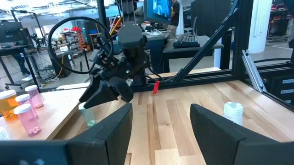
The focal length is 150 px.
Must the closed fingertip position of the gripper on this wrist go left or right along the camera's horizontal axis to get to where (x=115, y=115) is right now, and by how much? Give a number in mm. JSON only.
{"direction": "left", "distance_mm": 29}

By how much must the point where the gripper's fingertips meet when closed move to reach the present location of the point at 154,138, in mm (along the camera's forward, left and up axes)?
(206, -2, -97)

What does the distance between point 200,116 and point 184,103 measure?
13.83 inches

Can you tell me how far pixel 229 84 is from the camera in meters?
0.51

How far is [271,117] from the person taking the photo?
32.7 cm

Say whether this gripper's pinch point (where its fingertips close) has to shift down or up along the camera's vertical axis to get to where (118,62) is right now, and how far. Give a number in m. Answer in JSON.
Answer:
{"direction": "up", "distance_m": 0.074}

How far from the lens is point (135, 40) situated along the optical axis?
0.34m

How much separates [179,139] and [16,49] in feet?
14.19

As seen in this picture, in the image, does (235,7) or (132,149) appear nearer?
(132,149)

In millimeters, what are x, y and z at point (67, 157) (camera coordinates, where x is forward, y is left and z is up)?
(35, 20, -18)

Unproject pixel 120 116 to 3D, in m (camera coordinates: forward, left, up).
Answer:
(0.081, 0.015, -0.018)

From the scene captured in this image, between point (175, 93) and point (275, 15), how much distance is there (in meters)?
5.27

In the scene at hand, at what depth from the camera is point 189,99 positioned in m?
0.45

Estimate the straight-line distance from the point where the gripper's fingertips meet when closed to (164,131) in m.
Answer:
0.24

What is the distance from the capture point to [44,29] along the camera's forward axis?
390.5cm

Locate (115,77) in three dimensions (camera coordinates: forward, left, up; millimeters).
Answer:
(333, 73, 14)

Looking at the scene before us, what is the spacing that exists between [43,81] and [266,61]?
4.16 metres

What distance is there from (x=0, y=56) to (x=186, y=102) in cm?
441.6

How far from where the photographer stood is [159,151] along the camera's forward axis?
0.28 m

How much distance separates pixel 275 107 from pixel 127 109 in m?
0.42

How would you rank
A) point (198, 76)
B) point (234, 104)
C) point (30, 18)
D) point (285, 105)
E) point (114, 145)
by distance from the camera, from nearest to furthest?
point (114, 145) < point (234, 104) < point (285, 105) < point (198, 76) < point (30, 18)

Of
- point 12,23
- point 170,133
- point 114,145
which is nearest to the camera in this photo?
point 114,145

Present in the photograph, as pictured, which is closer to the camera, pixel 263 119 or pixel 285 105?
pixel 263 119

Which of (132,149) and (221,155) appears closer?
(221,155)

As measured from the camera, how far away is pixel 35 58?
3516 mm

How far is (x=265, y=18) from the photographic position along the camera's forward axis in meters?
3.18

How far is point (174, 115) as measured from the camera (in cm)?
38.5
